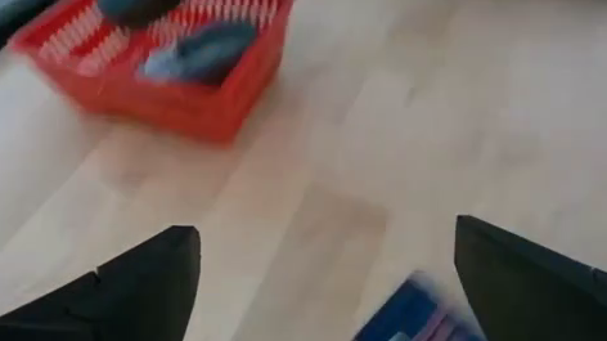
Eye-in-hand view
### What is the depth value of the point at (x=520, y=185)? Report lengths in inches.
Approximately 9.3in.

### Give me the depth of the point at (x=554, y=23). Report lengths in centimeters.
It's about 33.5cm away.

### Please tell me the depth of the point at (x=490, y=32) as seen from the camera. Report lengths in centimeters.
Around 33.0cm.

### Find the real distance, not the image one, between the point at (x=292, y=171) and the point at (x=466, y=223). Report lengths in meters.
Approximately 0.152m.

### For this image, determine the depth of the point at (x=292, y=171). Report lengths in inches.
9.8in or so.

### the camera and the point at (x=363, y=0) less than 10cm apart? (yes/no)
no

